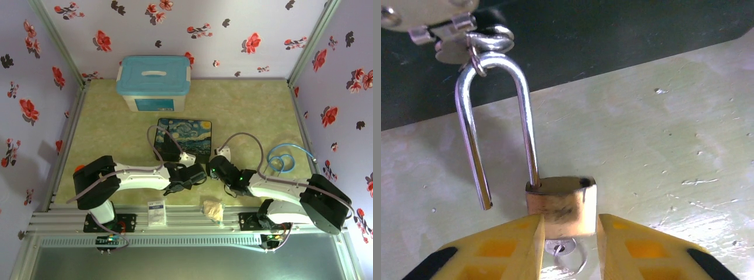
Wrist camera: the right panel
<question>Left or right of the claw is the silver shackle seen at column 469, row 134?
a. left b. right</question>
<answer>a</answer>
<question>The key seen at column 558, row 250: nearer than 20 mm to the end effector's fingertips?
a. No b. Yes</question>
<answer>a</answer>
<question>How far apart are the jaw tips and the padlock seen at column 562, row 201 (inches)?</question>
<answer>0.2 in</answer>
